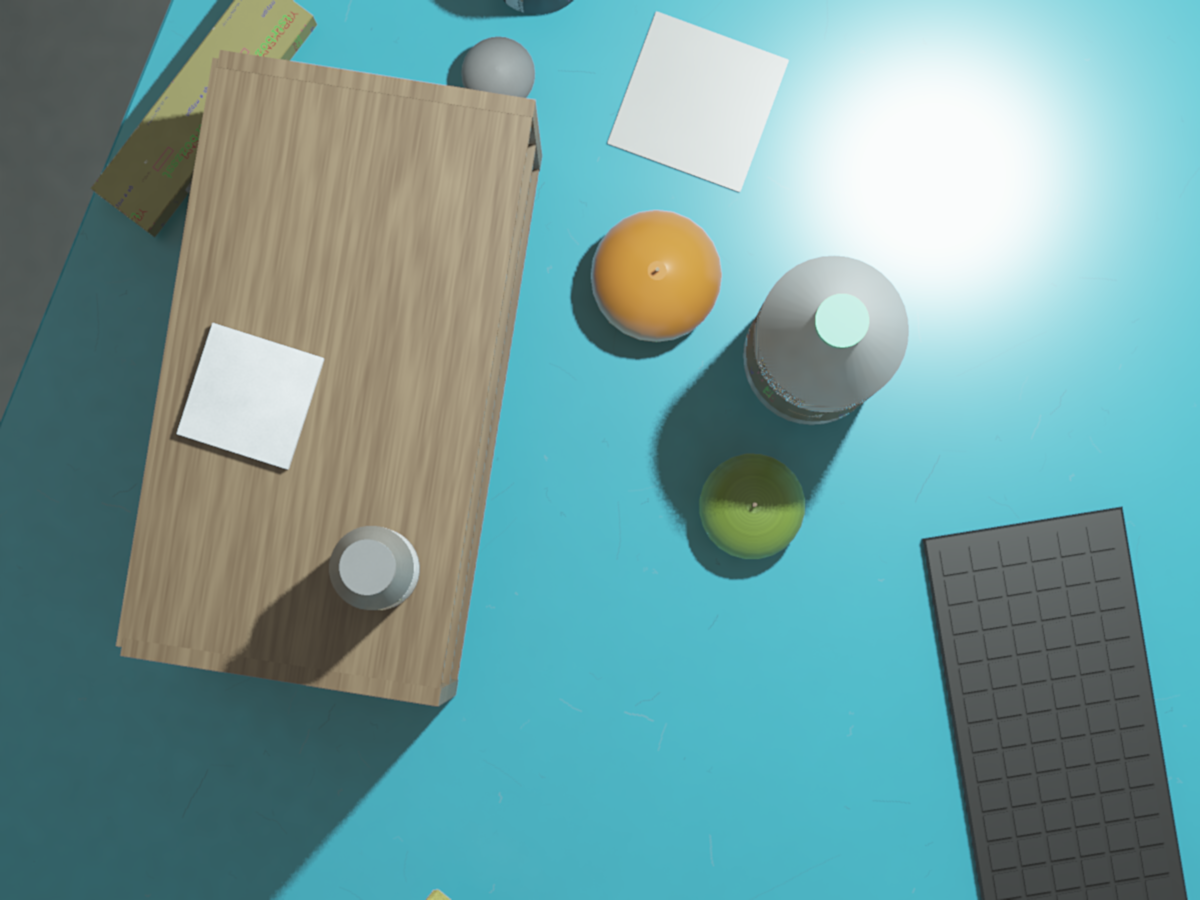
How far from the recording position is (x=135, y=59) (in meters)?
3.282

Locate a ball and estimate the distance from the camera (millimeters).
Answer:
[499, 67], 2432 millimeters

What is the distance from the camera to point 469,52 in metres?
2.447

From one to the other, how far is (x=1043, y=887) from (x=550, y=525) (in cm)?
39.0

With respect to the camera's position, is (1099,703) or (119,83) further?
(119,83)

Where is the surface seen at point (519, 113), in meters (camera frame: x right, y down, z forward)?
(-0.046, -0.193, 2.201)

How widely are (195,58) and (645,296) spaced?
327mm

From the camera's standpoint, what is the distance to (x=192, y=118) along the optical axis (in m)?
2.438

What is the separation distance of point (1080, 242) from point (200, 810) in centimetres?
67.4

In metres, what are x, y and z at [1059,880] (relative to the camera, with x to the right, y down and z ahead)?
(0.292, 0.274, 2.441)

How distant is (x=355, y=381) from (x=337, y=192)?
4.29 inches

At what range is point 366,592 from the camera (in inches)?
81.65

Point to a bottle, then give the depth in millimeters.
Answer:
(825, 339), 2161 millimeters

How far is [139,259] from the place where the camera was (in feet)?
8.118

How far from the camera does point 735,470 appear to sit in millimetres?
2416

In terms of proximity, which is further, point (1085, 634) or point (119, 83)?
point (119, 83)

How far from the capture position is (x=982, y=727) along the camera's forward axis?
2445mm

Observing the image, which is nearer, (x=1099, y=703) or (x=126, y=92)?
(x=1099, y=703)

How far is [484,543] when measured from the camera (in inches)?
97.12
